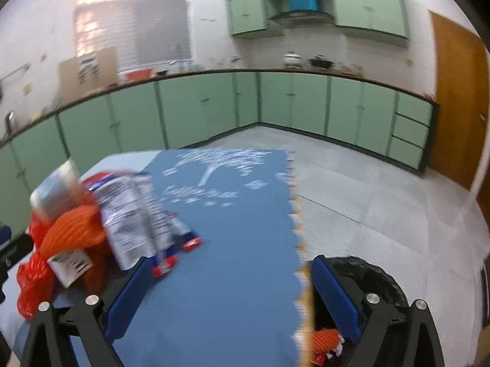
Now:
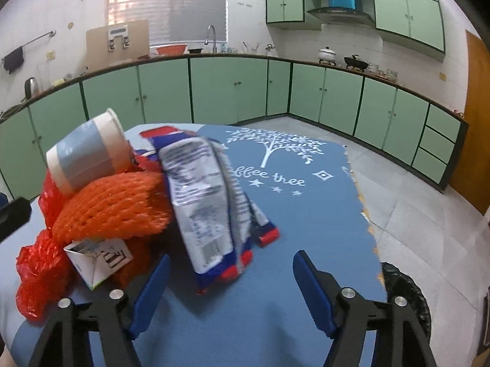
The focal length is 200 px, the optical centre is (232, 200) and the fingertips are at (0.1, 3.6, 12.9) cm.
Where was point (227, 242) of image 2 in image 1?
[147, 249]
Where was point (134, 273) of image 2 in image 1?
[94, 273]
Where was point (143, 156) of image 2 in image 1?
[91, 194]
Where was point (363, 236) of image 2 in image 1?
[286, 235]
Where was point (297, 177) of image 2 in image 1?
[232, 190]
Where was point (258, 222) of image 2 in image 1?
[175, 233]
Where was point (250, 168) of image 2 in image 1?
[190, 188]
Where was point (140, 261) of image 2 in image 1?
[97, 266]
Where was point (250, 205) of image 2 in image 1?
[167, 220]
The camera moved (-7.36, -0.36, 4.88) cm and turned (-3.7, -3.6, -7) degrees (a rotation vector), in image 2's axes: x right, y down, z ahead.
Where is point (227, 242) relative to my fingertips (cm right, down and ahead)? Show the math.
Same point in image 1: (147, 249)
Lens distortion: too large to triangulate
Depth ≈ 14.3 cm
Right of the camera = (x − centre x) × depth ÷ focal length = (227 − 232) × 14.3 ÷ 200 = -0.4 cm
Down from the camera = (y − centre y) × depth ÷ focal length = (242 − 200) × 14.3 ÷ 200 = 3.0 cm
From the fingertips = (right, down, depth) − fingertips = (-0.4, 3.0, 14.3) − (0.1, 3.6, 12.9) = (-0.5, -0.6, 1.4) cm
Between the fingers? maybe
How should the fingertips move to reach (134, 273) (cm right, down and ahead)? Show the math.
Same point in image 1: (94, 273)
Lens distortion: too large to triangulate
Depth ≈ 13.9 cm
Right of the camera ≈ -7.9 cm
Down from the camera ≈ 5.8 cm
From the fingertips = (right, down, depth) − fingertips = (-7.9, 5.8, 13.9) − (0.1, 3.6, 12.9) = (-8.0, 2.2, 1.0) cm
Between the fingers? no
